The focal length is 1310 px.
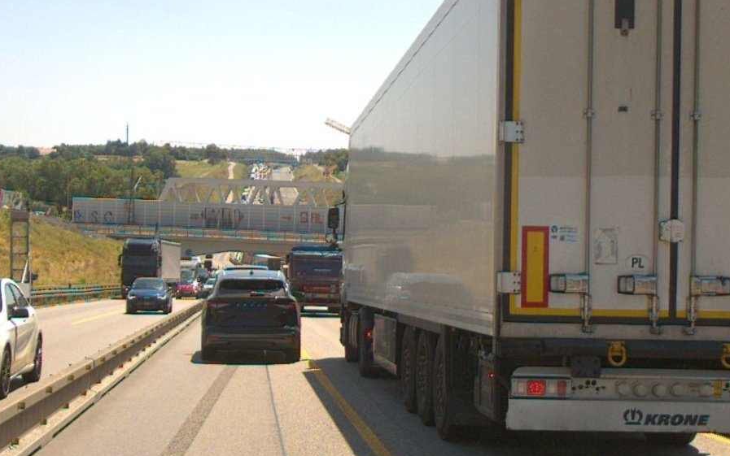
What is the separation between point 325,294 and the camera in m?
53.4

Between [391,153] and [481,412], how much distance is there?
234 inches

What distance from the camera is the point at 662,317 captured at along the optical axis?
9.19m

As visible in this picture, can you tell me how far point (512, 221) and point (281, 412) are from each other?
5953 millimetres

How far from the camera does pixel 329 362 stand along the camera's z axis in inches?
905

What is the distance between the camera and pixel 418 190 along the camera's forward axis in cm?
1430

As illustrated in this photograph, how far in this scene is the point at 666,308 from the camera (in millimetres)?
9255

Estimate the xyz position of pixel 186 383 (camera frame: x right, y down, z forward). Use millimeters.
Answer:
(-2504, 2088, 18348)

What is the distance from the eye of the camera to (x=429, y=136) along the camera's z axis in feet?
44.2

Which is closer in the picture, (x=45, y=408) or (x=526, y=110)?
(x=526, y=110)

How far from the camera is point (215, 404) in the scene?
50.6ft

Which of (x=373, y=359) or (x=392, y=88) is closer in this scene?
(x=392, y=88)

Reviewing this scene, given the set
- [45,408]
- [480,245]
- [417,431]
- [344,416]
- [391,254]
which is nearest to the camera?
[480,245]

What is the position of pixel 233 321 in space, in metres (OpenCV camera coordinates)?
(-2.29, 1.55, 22.77)

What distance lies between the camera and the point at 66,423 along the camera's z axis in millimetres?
12438

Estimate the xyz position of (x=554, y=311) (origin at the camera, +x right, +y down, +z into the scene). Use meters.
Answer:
(1.30, 0.55, 9.12)

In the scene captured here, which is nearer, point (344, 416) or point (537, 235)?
point (537, 235)

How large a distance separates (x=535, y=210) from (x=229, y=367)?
12.8 metres

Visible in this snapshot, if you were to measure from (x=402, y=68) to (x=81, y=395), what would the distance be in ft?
17.4

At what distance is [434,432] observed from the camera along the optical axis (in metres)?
13.1

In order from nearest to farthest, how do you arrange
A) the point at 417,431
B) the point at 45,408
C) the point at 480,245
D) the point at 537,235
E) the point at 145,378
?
the point at 537,235, the point at 480,245, the point at 45,408, the point at 417,431, the point at 145,378

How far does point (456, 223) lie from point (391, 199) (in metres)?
5.01

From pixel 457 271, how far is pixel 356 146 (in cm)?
1098
